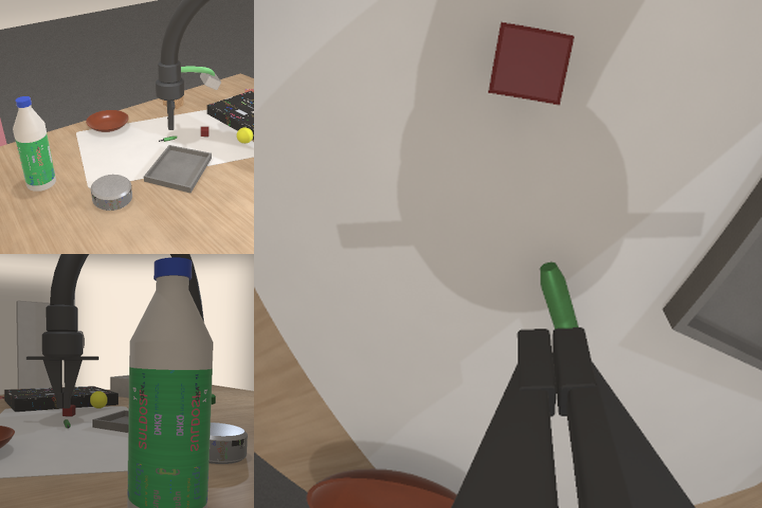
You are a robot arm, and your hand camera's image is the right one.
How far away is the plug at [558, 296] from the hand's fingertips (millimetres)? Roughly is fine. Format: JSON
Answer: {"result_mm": 23}
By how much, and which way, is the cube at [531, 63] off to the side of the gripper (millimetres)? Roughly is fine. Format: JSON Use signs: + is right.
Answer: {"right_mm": -7}
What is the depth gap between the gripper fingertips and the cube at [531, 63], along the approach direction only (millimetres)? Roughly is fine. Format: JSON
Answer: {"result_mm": 11}
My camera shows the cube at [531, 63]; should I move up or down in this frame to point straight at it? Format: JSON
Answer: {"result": "up"}
